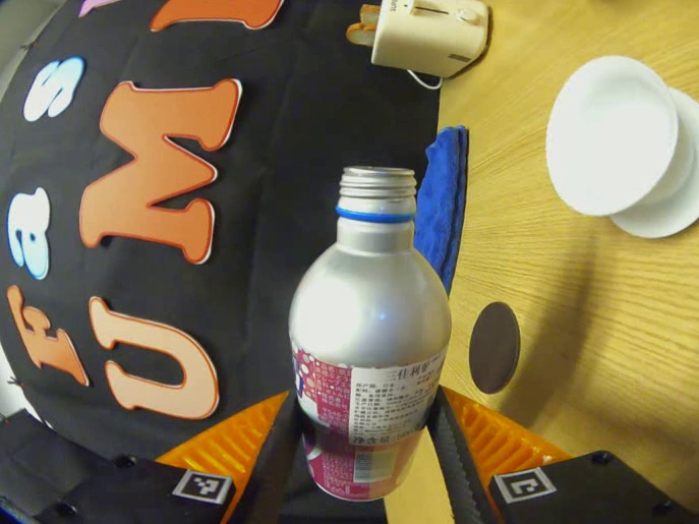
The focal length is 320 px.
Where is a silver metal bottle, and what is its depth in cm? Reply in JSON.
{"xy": [369, 328], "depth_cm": 9.5}
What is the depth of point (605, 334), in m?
0.133
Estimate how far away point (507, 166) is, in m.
0.280
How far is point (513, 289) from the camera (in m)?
0.246
